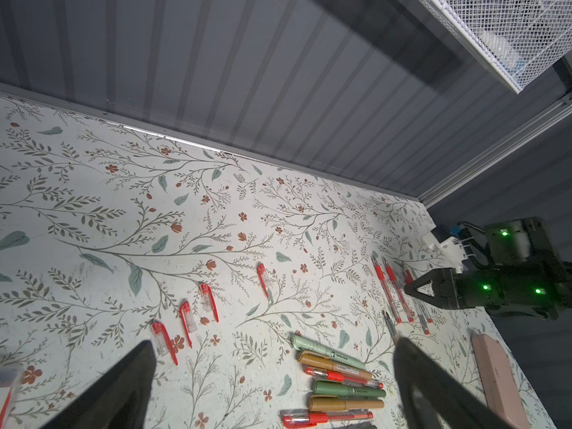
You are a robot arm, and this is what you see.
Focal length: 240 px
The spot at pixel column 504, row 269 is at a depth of 40.3 centimeters.
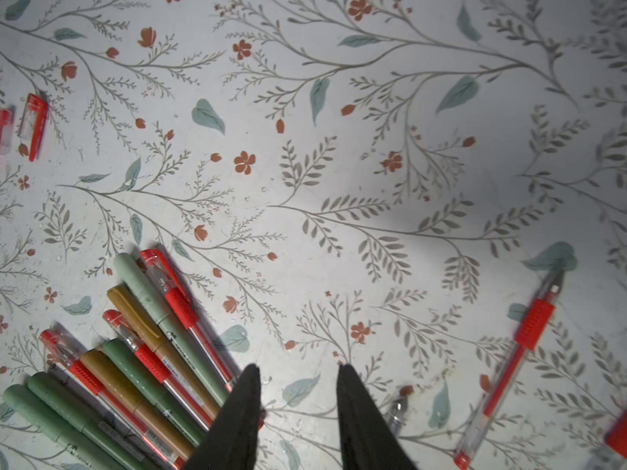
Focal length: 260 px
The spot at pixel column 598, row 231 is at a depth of 17.5 centimeters.
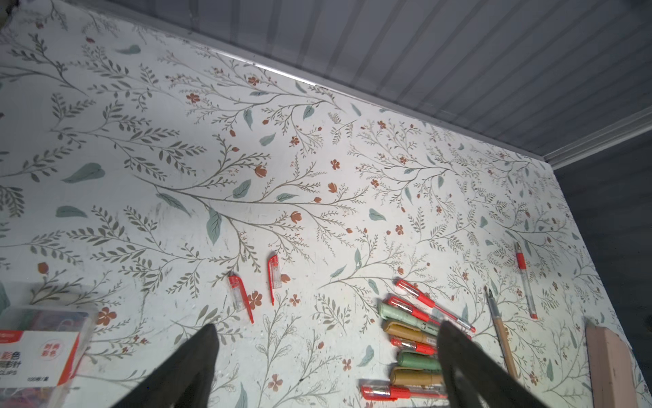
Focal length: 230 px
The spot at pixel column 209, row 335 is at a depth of 8.8 centimeters.
